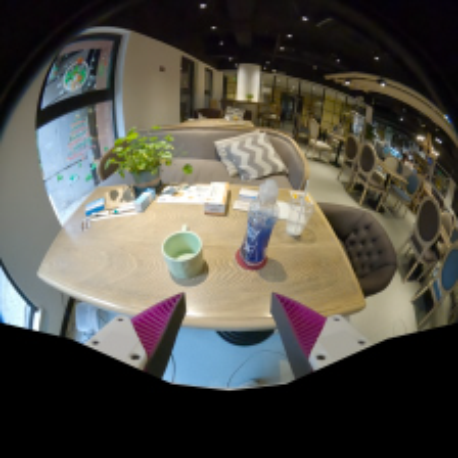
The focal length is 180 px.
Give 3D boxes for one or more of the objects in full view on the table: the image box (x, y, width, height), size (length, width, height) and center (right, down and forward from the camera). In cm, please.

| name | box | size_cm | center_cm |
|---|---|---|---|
| light green mug | [162, 225, 42, 53] | [10.9, 10.3, 7.9] | [-11.7, 6.8, 44.5] |

